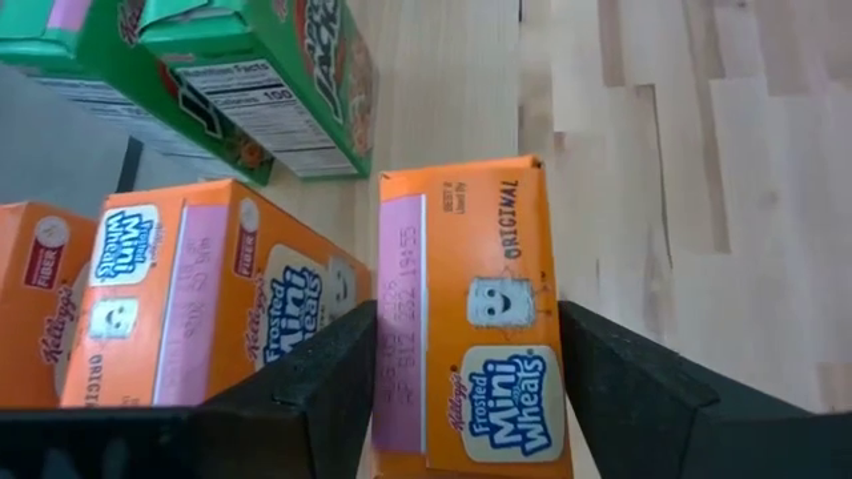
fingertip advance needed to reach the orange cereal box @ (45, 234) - 1.2 inches
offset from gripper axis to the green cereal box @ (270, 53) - 2.5 inches left / 2.6 inches up
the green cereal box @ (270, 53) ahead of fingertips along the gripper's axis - 2.5 inches
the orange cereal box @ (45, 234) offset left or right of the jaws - 5.2 inches left
